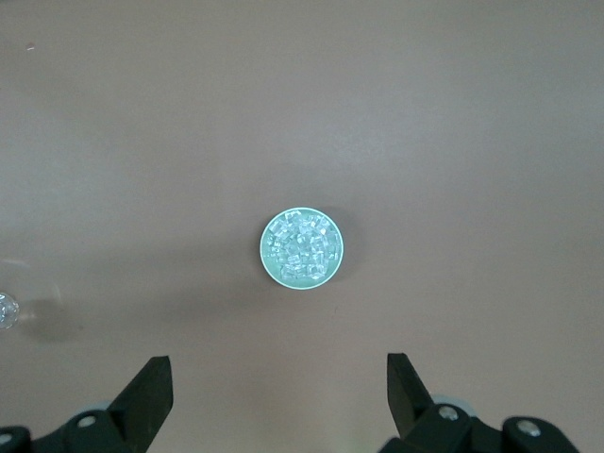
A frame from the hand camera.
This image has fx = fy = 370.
To center on the pale green round bowl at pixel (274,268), the arm must translate left.
In this image, the depth of the pale green round bowl is roughly 60.3 cm.
